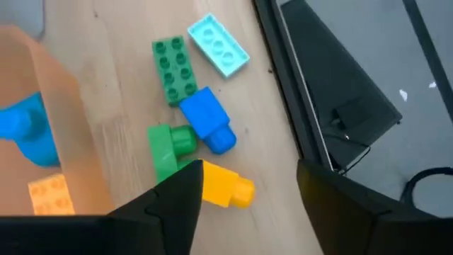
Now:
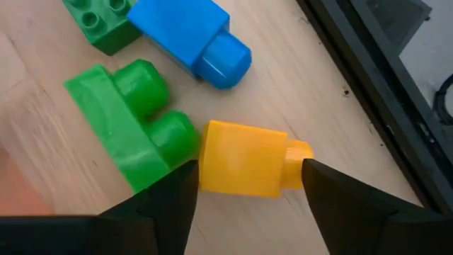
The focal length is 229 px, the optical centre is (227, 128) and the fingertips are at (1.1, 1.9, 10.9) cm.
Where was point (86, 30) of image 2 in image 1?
[168, 95]
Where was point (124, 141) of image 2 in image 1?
[166, 164]
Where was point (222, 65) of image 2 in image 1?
[219, 143]
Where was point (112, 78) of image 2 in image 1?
[172, 130]
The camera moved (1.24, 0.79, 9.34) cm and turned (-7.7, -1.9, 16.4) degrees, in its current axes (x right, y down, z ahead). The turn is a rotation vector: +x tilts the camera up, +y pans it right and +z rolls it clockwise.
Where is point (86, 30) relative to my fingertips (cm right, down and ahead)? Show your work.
Match in image 1: (168, 95)
Lens distortion: small
With the camera's turn undone = (168, 95) rotated by (7.7, 1.9, -16.4) degrees = (163, 81)
Shift in x = 163 - 86 = 77 px
Pixels from centre = 163 - 227 = -64 px
Depth = (focal length * move right - pixels from centre * move ahead) / shift = (229 * 1.24 - (-64) * 9.34) / 77 = (283.96 - (-597.76)) / 77 = 881.72 / 77 = 11.5 cm
Right of the camera = (x - centre x) * depth / focal length = (86 - 227) * 11.5 / 229 = -7.1 cm
Down from the camera = (y - centre y) * depth / focal length = (30 - 128) * 11.5 / 229 = -4.9 cm
From the fingertips = (right, down, depth) - fingertips = (-7.1, -4.9, 11.5) - (1.1, 1.9, 10.9) = (-8.2, -6.8, 0.6) cm
Between the fingers? no
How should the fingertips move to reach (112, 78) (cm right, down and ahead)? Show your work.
Match in image 1: (172, 130)
Lens distortion: small
With the camera's turn undone = (172, 130) rotated by (7.7, 1.9, -16.4) degrees = (178, 114)
Shift in x = 178 - 112 = 66 px
Pixels from centre = 178 - 227 = -49 px
Depth = (focal length * move right - pixels from centre * move ahead) / shift = (229 * 1.24 - (-49) * 9.34) / 66 = (283.96 - (-457.66)) / 66 = 741.62 / 66 = 11.2 cm
Right of the camera = (x - centre x) * depth / focal length = (112 - 227) * 11.2 / 229 = -5.6 cm
Down from the camera = (y - centre y) * depth / focal length = (78 - 128) * 11.2 / 229 = -2.4 cm
From the fingertips = (right, down, depth) - fingertips = (-5.6, -2.4, 11.2) - (1.1, 1.9, 10.9) = (-6.7, -4.3, 0.3) cm
Between the fingers? no
